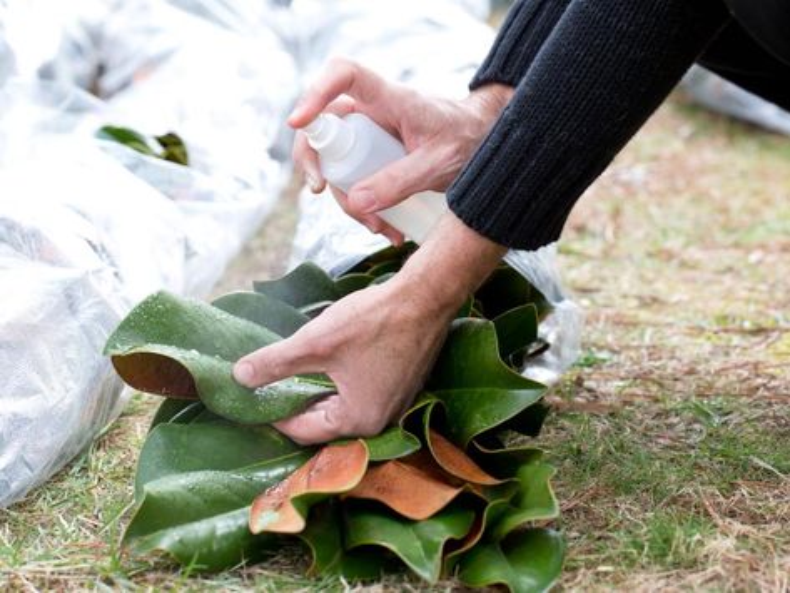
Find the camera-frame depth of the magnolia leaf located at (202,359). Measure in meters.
~1.25 metres.
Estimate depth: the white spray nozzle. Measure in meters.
~1.38 metres.
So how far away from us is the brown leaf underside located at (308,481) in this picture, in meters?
~1.21 metres.
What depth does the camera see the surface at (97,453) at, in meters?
~1.42 metres.
